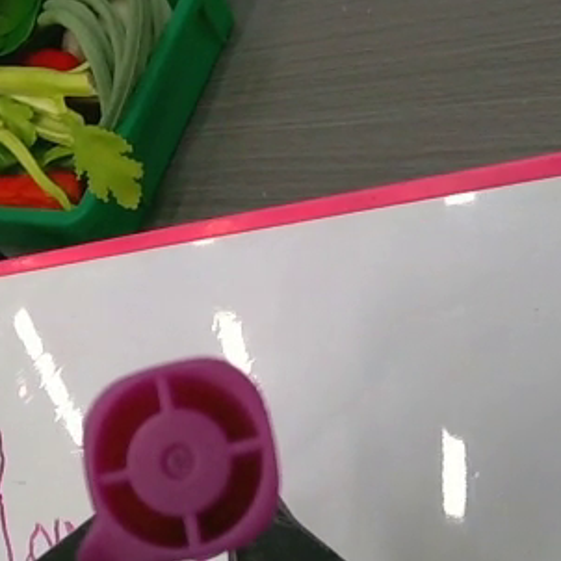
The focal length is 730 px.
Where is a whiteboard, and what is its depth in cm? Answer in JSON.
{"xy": [528, 368], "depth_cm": 18.9}
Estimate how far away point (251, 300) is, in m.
0.224
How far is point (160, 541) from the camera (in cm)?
6.2
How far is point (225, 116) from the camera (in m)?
0.517
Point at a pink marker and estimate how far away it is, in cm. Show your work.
Pixel: (181, 456)
Endpoints: (178, 363), (178, 560)
Size in pixels = 560 - 363 = 197 px
Actual size ≈ 1.7 cm
Depth = focal length * actual size / size in pixels = 730 * 1.7 / 197 = 6.3 cm
